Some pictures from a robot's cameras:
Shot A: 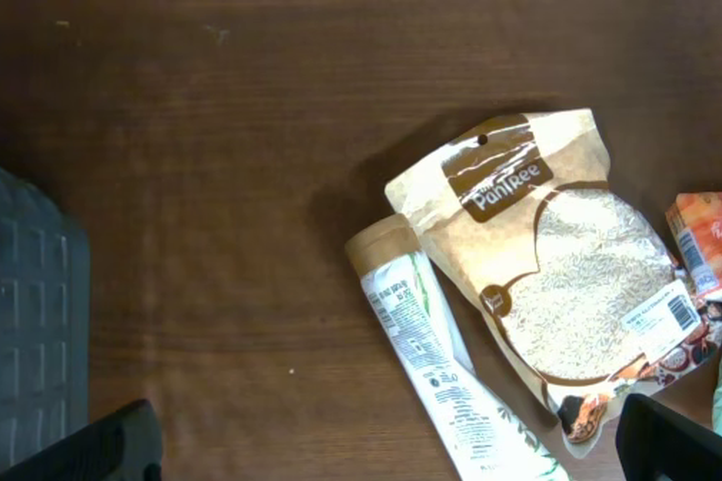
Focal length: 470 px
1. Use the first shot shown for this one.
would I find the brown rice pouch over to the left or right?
Right
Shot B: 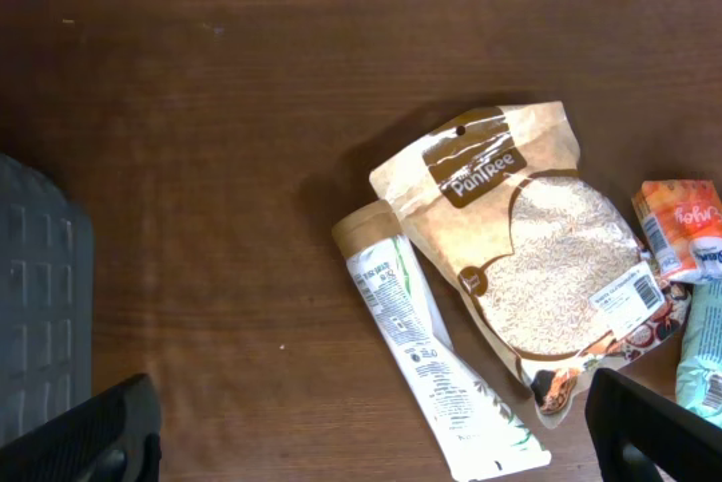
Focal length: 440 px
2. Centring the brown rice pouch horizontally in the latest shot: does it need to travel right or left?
Left
